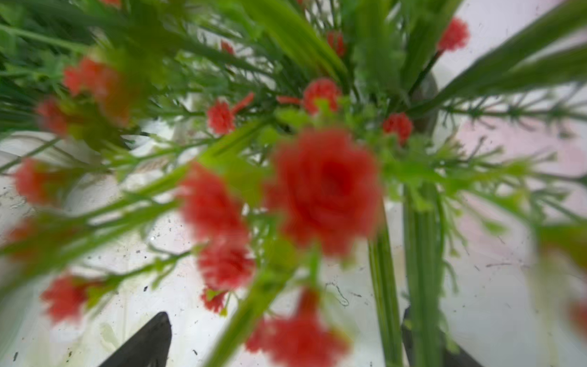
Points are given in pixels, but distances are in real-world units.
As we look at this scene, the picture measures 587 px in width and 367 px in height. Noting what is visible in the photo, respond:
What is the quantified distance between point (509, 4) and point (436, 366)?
0.239 meters

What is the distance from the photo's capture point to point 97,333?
0.184 meters

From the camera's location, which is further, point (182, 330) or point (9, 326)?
point (9, 326)

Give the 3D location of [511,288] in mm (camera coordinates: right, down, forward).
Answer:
(131, 59, 147)

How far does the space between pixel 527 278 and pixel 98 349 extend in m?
0.307

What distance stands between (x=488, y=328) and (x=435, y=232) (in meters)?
0.103

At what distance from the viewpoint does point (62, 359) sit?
184 mm

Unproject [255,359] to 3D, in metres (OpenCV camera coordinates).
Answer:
(-0.026, 0.113, 0.160)

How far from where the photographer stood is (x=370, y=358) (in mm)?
150

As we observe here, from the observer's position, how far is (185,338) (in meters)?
0.171

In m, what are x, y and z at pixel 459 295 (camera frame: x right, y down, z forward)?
(0.103, 0.065, 0.150)

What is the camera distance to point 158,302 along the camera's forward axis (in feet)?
0.595

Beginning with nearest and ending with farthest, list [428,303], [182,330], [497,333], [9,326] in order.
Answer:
[428,303], [497,333], [182,330], [9,326]

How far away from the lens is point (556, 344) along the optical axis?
0.451 ft

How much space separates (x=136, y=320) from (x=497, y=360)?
246 mm

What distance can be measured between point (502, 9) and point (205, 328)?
12.28 inches

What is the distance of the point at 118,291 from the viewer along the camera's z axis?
0.189m

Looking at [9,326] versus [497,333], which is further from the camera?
[9,326]

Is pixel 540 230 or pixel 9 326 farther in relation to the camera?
pixel 9 326

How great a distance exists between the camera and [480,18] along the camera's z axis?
18.7 cm

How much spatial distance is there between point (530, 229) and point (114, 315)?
302mm

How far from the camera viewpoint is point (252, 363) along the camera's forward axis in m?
0.160

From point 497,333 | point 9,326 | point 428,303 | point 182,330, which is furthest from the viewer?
point 9,326
